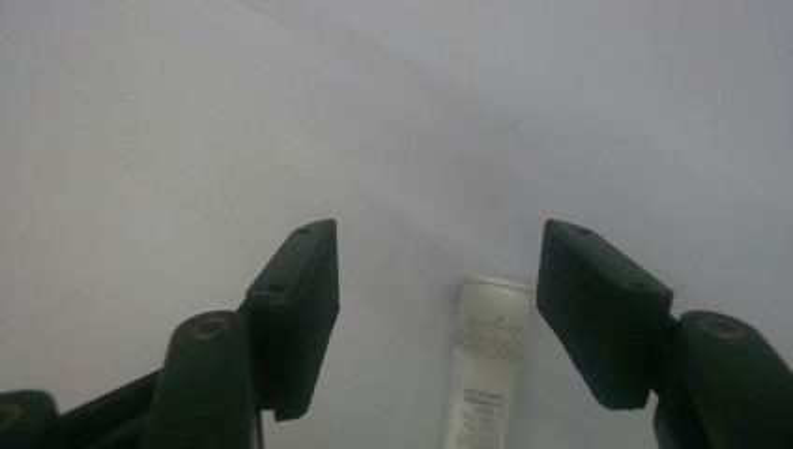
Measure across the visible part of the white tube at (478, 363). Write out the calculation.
True size ≈ 2.2 cm
Opposite edges: (452, 360), (519, 370)
Size in pixels = √((519 - 452)² + (370 - 360)²) = 68 px
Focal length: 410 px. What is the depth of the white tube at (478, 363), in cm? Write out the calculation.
Distance from the camera = focal length · true size / size in pixels = 410 · 2.2 / 68 = 13.3 cm
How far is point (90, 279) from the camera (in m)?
0.16
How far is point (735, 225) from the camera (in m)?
0.15
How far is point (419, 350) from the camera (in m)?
0.15
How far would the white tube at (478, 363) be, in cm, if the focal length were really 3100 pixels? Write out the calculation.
Distance from the camera = focal length · true size / size in pixels = 3100 · 2.2 / 68 = 100.3 cm
